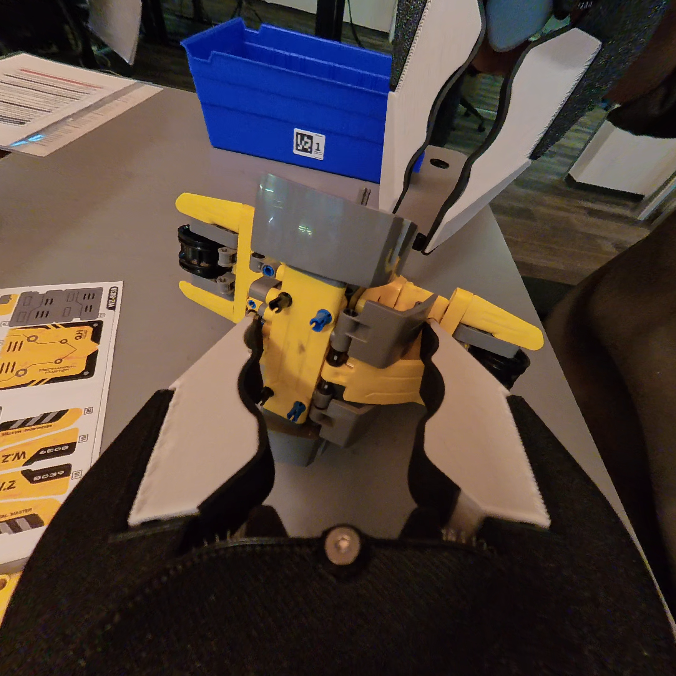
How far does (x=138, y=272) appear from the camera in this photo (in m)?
0.274

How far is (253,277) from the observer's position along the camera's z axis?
0.555 feet

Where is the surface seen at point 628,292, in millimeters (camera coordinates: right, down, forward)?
(238, -37, 245)

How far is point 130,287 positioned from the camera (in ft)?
0.863

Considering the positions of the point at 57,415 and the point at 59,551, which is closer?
the point at 59,551

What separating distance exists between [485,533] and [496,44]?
0.664ft

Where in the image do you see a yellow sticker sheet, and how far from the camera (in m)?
(39, 360), 0.211 m

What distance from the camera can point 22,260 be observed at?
0.263 m

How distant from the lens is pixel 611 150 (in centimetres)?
233.8

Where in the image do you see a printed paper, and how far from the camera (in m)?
(39, 96), 0.450 m

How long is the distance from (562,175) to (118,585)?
12.119 ft

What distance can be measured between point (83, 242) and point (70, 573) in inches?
12.64

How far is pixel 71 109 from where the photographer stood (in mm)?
441

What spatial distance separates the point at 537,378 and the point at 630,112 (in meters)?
0.222

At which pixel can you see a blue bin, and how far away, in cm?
(283, 100), 38.0 cm

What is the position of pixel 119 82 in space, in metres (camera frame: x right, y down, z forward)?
(-0.348, -0.410, 0.527)

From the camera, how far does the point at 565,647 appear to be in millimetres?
39

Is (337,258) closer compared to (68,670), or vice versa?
(68,670)

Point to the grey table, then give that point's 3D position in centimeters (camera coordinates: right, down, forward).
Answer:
(99, 220), at (-22.7, -11.2, 30.9)

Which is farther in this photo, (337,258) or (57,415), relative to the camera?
(57,415)

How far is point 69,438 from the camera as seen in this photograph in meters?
0.184
